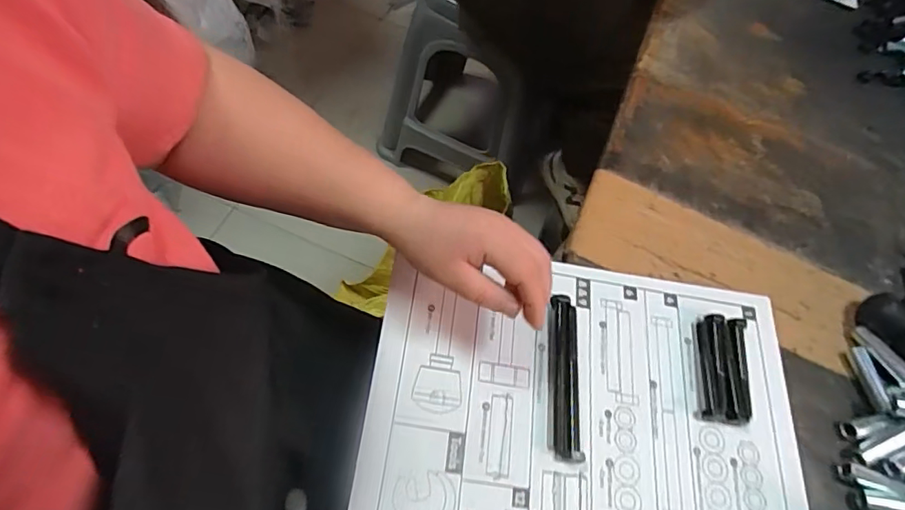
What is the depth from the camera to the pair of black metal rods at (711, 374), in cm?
42.2
